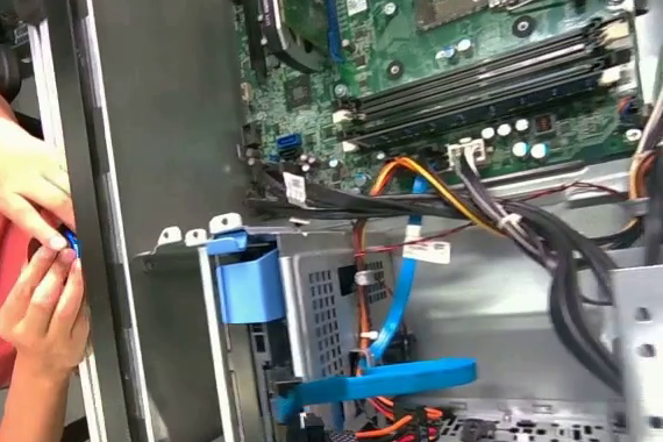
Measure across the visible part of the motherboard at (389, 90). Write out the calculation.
Physical span ≈ 25.0 cm
Edge pixels: (241, 90), (637, 90)
Span in the image = 637 - 241 = 396 px
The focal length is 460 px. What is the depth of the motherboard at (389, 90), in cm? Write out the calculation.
Distance = focal length × physical span / span in the image = 460 × 25.0 / 396 = 29.0 cm
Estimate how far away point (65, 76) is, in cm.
22.4
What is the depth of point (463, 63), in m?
0.28
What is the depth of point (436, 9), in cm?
28.1
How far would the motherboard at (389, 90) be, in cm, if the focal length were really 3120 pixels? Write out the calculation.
Distance = focal length × physical span / span in the image = 3120 × 25.0 / 396 = 197.0 cm
